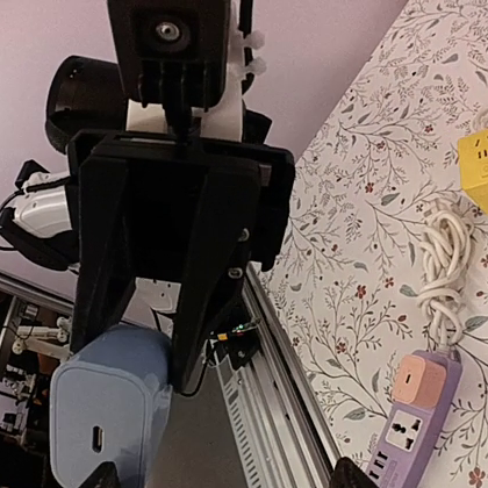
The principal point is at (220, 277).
From the gripper's fingertips, what is the position of the purple power strip, in centimeters? Axes: x right, y down, z forward. Answer: 17.1, 12.1, 23.2
